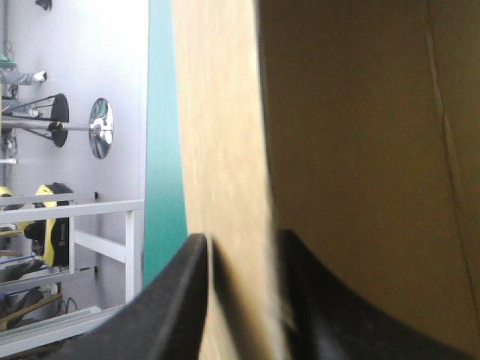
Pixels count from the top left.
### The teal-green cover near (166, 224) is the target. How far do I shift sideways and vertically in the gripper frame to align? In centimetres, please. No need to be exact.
Left: 10 centimetres and down: 19 centimetres

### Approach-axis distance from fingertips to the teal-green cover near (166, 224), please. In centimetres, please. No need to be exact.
Roughly 34 centimetres

